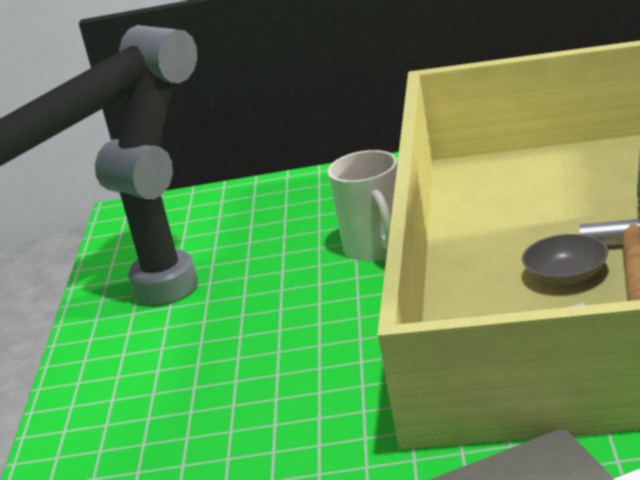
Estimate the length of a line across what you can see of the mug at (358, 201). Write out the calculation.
Real size ≈ 12.3 cm
Edges: (352, 258), (364, 151)
Size in the image = √((364 - 352)² + (258 - 151)²) = 108 px
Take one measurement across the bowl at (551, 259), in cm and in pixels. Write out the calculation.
Real size ≈ 8.4 cm
Edges: (522, 259), (605, 259)
Size in the image = 605 - 522 = 83 px
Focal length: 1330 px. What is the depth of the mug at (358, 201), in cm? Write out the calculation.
Depth = focal length × real size / size in the image = 1330 × 12.3 / 108 = 151.5 cm
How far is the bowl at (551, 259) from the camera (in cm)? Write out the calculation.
Depth = focal length × real size / size in the image = 1330 × 8.4 / 83 = 134.6 cm
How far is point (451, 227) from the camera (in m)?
1.518
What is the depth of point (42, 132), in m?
1.396
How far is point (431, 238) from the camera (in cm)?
150.3
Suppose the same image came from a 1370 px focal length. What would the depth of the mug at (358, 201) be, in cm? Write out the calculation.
Depth = focal length × real size / size in the image = 1370 × 12.3 / 108 = 156.0 cm
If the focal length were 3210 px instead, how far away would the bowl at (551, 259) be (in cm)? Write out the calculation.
Depth = focal length × real size / size in the image = 3210 × 8.4 / 83 = 324.9 cm
